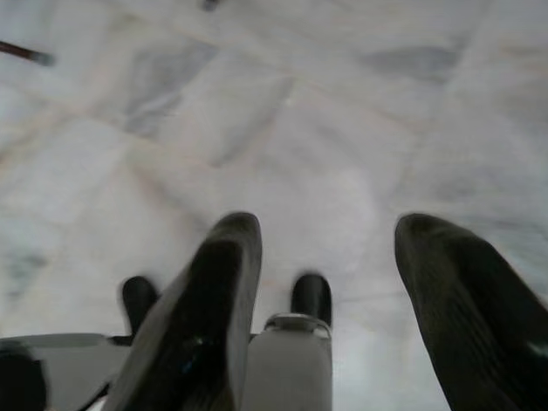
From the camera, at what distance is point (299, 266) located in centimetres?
62.8

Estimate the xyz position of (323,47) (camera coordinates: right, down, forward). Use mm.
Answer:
(110, -355, 774)

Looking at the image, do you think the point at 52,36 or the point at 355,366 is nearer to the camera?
the point at 355,366

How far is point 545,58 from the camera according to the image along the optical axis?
779 mm

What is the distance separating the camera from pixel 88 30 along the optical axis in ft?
2.676

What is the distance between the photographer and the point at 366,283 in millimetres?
606

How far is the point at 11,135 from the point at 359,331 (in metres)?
0.850

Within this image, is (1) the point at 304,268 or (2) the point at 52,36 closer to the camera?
(1) the point at 304,268

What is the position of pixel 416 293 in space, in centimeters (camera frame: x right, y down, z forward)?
(3.5, 2.2, 8.6)

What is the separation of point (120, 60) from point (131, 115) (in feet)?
0.477

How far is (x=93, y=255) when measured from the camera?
687 millimetres

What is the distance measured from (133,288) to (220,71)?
19.15 inches

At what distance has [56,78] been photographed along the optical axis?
80.0 cm

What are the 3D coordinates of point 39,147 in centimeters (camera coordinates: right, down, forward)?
(-52.4, -13.1, 77.2)

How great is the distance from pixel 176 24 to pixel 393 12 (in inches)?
19.88

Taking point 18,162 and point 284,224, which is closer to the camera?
point 284,224

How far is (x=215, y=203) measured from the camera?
2.220 ft

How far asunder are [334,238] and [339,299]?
0.107 metres

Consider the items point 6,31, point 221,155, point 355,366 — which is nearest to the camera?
point 355,366

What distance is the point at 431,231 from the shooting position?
0.082 meters

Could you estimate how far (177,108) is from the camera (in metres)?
0.749

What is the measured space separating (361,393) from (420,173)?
1.304 ft

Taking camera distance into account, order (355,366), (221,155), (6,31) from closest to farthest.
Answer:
(355,366) → (221,155) → (6,31)
